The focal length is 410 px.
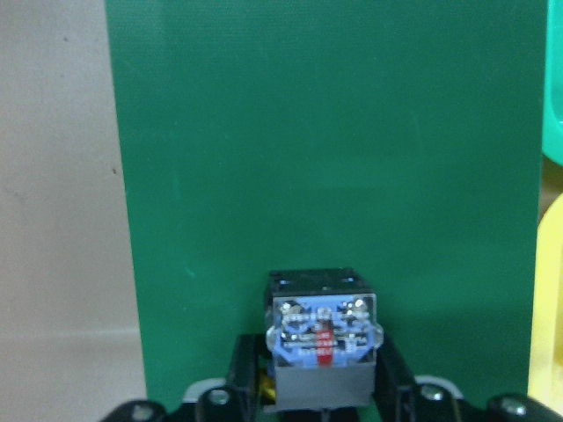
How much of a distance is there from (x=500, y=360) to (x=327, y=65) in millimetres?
130

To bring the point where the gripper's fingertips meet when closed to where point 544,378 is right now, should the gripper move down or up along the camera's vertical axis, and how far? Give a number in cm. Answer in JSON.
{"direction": "down", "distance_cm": 2.8}

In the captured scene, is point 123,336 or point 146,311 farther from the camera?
point 123,336

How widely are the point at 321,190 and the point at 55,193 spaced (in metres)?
0.15

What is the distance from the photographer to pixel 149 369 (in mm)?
149

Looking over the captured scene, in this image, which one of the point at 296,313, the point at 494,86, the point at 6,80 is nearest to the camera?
the point at 296,313

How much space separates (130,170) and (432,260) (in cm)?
11.2

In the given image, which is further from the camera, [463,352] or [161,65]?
[463,352]

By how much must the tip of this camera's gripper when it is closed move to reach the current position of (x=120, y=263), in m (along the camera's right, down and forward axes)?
(-0.099, -0.031, 0.056)

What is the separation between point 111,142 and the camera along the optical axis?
20.6cm

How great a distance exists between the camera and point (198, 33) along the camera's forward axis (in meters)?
0.13

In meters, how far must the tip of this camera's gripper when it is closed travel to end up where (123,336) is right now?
0.12

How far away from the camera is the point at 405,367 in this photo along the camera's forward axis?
12.1cm

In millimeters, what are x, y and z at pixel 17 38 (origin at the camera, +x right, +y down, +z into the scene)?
(-131, -83, 196)

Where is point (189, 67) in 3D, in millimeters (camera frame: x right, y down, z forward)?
(-32, -47, 134)

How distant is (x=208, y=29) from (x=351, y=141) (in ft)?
0.20

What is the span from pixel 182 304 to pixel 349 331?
0.202ft

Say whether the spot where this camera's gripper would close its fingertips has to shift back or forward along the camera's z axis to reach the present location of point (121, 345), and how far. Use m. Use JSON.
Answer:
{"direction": "forward", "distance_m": 0.063}

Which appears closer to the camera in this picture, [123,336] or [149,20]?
[149,20]

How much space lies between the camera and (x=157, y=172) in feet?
0.45

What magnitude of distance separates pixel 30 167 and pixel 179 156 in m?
0.12

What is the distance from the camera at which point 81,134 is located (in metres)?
0.20

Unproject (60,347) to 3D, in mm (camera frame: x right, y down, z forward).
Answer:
(-123, 76, 221)

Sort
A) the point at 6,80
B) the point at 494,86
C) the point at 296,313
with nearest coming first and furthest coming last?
the point at 296,313 < the point at 494,86 < the point at 6,80

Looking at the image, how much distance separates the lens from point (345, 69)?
13.7cm

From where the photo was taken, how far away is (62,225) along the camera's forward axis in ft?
0.69

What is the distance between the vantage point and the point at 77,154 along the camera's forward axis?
206mm
